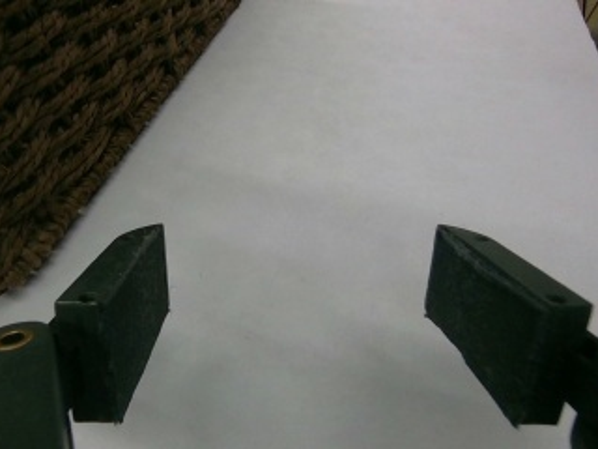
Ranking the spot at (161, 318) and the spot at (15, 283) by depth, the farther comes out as the spot at (15, 283).
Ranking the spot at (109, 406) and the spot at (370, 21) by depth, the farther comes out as the spot at (370, 21).
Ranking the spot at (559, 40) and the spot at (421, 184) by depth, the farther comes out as the spot at (559, 40).
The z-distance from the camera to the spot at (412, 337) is 13.1 centimetres.
